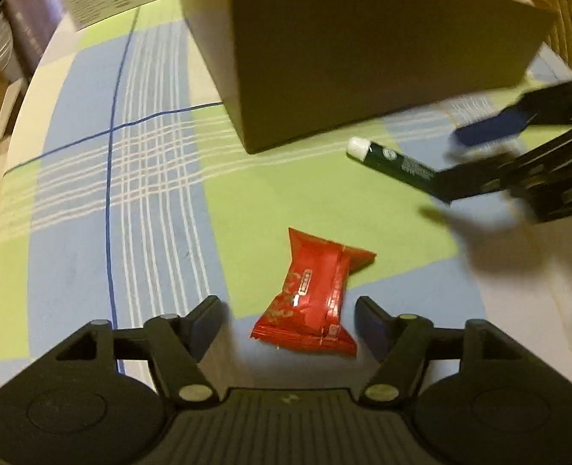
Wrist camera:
Question: What distance is the point at x=120, y=452 from the camera at?
Answer: Close to 4.0 centimetres.

Question: Which has the larger depth value, the point at x=149, y=232 or the point at x=322, y=7?
Answer: It's the point at x=149, y=232.

Question: Under 10 centimetres from the camera, the point at x=215, y=122? Return a boolean.
Answer: False

Question: For this image, determine the depth of the point at x=59, y=157.
Answer: 21.7 centimetres, roughly.

Question: Looking at this photo, what's the depth of the point at x=112, y=292?
Answer: Approximately 17.2 centimetres.

Question: Checking: how far is the point at x=561, y=221 from my camera right now?
Answer: Roughly 20.1 centimetres from the viewpoint.

Question: How far is the point at x=215, y=122 located from the point at x=112, y=292?
Answer: 14.5 centimetres

